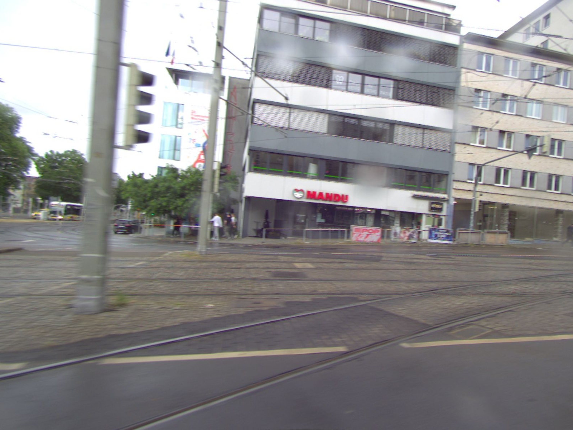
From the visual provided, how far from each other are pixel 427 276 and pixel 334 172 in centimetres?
2215

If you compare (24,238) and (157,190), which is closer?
(24,238)

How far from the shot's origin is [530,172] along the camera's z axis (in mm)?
27386

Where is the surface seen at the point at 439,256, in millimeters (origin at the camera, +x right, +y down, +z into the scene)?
(5909, 1527, 13261)

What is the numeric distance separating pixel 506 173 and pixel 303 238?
58.0 ft

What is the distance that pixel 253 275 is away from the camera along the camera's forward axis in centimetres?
802

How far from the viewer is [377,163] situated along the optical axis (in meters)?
25.3

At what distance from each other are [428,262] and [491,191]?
19723 mm

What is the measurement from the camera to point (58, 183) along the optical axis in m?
79.6

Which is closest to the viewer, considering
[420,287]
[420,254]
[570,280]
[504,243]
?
[420,287]

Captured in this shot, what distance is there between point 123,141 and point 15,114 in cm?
8709

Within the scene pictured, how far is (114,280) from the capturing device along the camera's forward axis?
729 centimetres

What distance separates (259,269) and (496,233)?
21340 mm

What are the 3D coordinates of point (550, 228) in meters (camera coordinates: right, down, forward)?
(26.46, 1.29, 34.04)

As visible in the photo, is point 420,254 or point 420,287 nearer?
point 420,287

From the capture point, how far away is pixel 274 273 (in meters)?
8.56

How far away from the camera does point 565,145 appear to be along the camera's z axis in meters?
27.8

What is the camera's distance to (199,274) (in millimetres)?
8118

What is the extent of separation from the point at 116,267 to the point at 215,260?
2.70 meters

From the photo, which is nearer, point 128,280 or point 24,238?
point 128,280

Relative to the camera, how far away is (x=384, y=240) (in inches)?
856

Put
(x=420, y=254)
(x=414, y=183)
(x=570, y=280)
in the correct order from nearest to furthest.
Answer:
(x=570, y=280), (x=420, y=254), (x=414, y=183)

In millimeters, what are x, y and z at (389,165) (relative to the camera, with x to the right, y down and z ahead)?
(7527, -3478, 25457)
